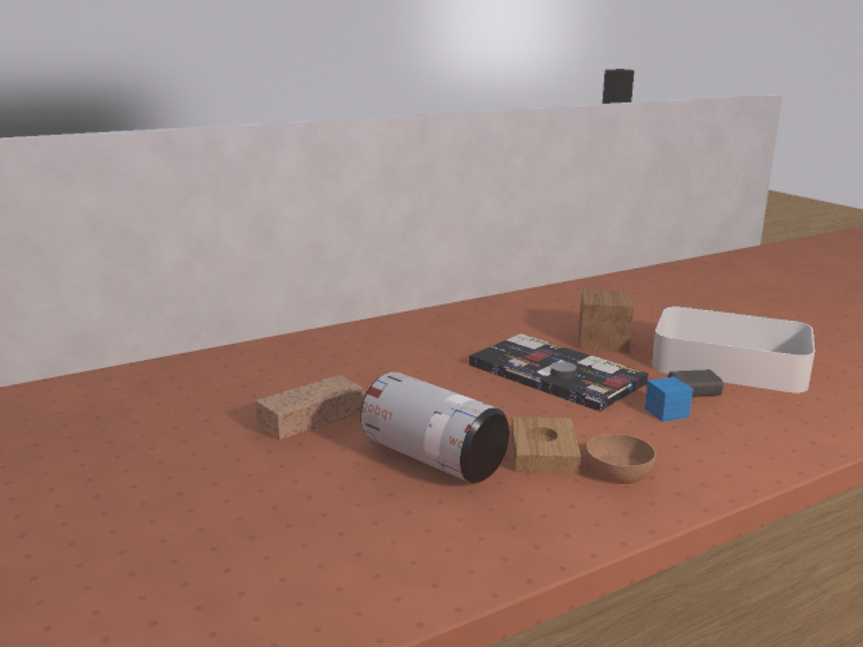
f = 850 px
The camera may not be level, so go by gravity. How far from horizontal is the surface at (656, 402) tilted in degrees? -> 90
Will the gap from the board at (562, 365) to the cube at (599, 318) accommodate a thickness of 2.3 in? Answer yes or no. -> no
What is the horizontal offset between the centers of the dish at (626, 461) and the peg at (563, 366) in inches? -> 7.3
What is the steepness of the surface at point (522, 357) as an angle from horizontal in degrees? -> 1
